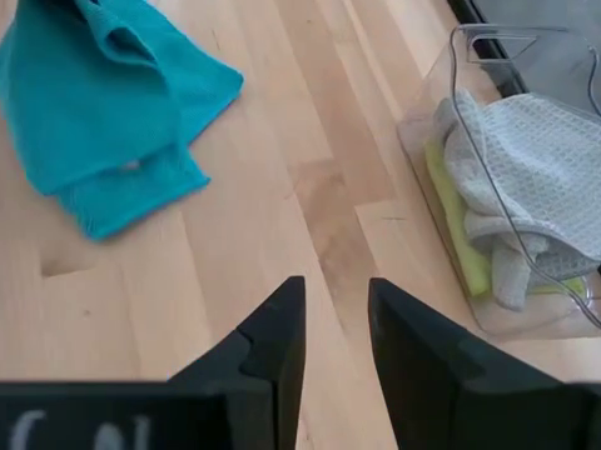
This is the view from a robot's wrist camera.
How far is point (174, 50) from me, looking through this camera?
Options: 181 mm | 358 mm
358 mm

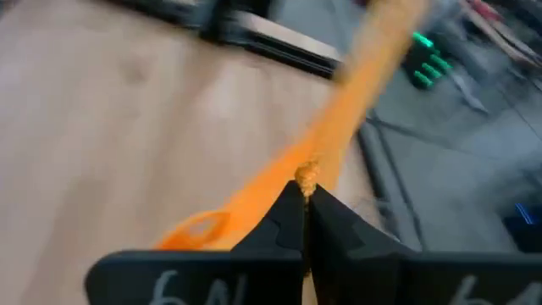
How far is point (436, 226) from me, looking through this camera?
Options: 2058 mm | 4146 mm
2058 mm

